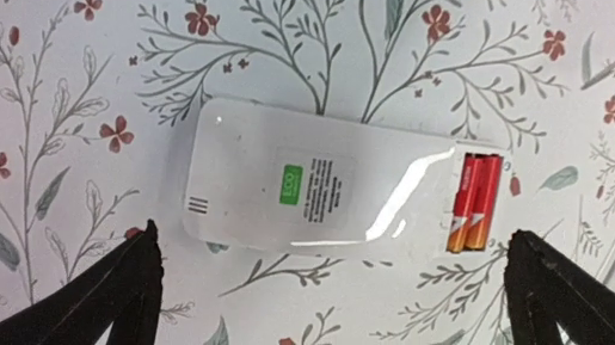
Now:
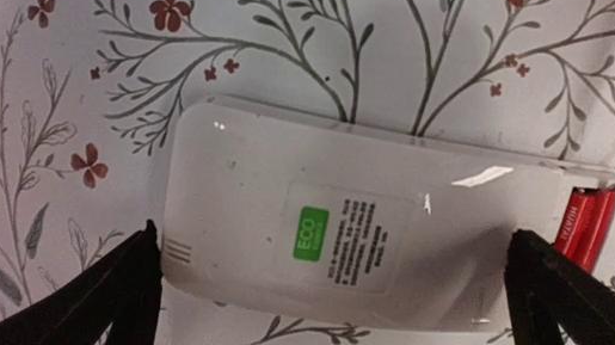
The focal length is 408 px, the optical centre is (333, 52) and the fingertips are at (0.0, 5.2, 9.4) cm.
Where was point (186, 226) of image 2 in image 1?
[204, 184]
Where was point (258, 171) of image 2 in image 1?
[256, 141]
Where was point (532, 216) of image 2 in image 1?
[439, 172]
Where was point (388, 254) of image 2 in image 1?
[343, 198]
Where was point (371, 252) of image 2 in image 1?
[332, 196]
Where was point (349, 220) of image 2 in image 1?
[316, 173]
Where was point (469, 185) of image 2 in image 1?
[397, 149]
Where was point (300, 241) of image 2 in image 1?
[284, 190]
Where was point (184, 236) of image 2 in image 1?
[202, 193]
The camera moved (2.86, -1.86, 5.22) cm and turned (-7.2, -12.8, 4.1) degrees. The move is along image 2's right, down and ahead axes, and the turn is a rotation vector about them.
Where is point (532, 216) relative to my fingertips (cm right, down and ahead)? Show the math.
Match in image 1: (439, 172)
Lens distortion: too large to triangulate
Depth by eye: about 9.6 cm
Right of the camera: about 5.4 cm
Down from the camera: about 4.4 cm
Offset = (right, down, depth) - fingertips = (5.4, 4.4, 9.6) - (0.0, 5.2, 9.4) = (5.4, -0.8, 0.2) cm
Between the fingers? no
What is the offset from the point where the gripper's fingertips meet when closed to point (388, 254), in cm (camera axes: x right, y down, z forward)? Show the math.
Match in image 1: (343, 198)
Lens distortion: too large to triangulate
Depth by eye: about 9.4 cm
Right of the camera: about 1.4 cm
Down from the camera: about 5.1 cm
Offset = (right, down, depth) - fingertips = (1.4, 5.1, 9.4) - (0.0, 5.2, 9.4) = (1.4, -0.1, 0.0) cm
Between the fingers? yes
